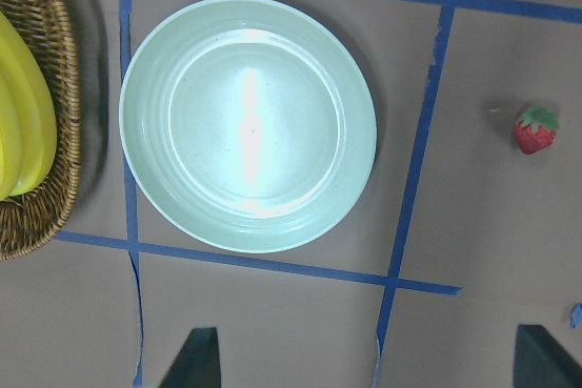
Q: In the wrist camera image, what side-to-side and up-down translation aligns the tool tip with the plate at (248,117)? No need to be exact.
A: Left: 8 centimeters, up: 7 centimeters.
Q: What's the remaining forward stroke to the plate at (248,117)? No need to be exact.
A: About 24 centimeters.
